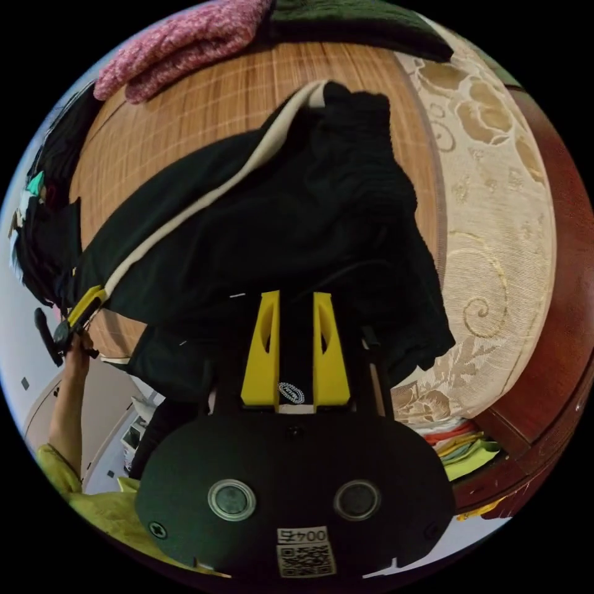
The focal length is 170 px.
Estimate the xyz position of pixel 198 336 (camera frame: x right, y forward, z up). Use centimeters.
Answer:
(-16.1, 24.6, -5.7)

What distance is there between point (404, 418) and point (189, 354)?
1.581 feet

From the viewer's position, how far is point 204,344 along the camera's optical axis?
0.260 m

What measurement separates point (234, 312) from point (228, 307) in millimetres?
12

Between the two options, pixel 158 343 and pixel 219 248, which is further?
pixel 158 343

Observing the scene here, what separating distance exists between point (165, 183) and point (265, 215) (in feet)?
0.597

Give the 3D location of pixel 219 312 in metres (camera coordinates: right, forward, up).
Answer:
(-0.115, 0.237, -0.017)

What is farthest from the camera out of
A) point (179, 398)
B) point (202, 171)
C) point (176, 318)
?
point (179, 398)

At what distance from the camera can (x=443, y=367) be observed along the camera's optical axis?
0.744 feet

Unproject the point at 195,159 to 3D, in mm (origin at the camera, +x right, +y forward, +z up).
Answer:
(-139, 161, 191)

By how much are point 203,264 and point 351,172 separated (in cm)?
22.3

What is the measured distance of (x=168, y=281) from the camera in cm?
23.2

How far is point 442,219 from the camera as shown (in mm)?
165

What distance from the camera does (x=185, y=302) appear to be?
238 millimetres

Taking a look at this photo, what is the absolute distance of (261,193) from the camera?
0.178m

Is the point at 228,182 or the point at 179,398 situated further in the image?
the point at 179,398

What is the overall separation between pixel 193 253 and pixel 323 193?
0.192 metres

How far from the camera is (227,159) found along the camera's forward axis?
0.525 ft

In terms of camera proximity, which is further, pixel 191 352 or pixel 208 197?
pixel 191 352

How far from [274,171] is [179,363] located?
37.2cm

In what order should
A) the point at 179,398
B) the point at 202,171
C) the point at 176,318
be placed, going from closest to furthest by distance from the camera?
the point at 202,171 → the point at 176,318 → the point at 179,398

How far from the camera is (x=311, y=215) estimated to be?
0.582 feet

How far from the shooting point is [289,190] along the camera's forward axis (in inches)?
6.88
